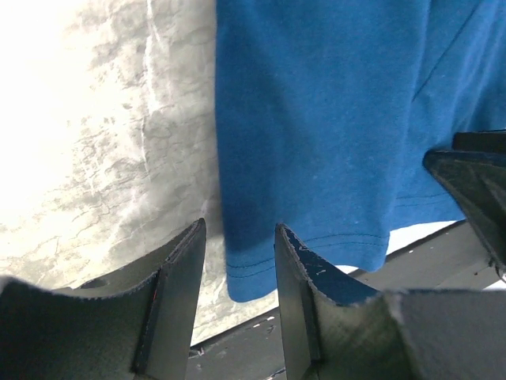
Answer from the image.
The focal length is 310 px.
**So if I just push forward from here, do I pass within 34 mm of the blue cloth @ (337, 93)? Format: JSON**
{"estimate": false}

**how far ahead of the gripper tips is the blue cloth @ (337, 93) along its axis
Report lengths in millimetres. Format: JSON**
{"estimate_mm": 48}

